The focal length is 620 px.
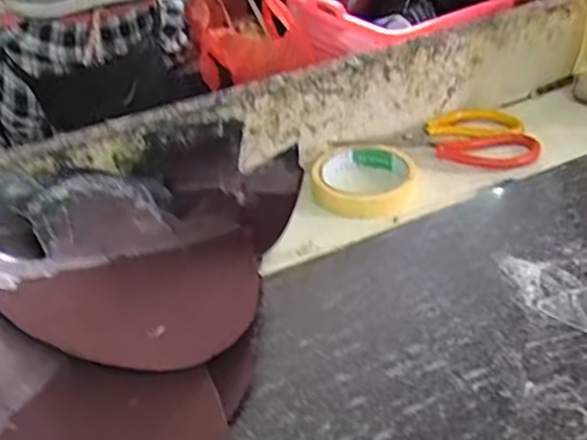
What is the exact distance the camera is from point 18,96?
1.180m

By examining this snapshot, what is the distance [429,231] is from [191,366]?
0.216 metres

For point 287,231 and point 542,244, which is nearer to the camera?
point 542,244

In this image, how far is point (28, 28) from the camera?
1087mm

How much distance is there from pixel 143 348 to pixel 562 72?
0.536 meters

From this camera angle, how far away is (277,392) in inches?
14.92

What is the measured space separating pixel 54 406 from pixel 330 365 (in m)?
0.164

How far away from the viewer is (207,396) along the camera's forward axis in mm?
365

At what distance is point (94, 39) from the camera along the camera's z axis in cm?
113.4

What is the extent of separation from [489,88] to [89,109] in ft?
2.600

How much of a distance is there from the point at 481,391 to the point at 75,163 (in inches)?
13.55

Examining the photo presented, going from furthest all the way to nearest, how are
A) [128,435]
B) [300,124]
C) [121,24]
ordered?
1. [121,24]
2. [300,124]
3. [128,435]

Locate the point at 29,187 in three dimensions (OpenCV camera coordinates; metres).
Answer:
(-0.201, -0.025, 0.472)

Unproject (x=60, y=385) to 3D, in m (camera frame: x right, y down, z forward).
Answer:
(-0.134, 0.096, 0.359)

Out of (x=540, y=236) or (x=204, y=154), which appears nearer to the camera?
(x=540, y=236)

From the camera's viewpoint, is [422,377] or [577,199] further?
[577,199]

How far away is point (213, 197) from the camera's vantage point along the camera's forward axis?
1.776 ft

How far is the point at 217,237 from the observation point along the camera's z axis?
492 millimetres

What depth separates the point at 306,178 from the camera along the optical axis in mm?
566

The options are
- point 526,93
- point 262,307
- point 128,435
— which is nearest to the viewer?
point 128,435

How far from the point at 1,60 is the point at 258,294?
3.000ft

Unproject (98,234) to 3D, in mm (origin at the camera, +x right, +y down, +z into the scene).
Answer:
(-143, 11, 455)

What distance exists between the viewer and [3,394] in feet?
1.134
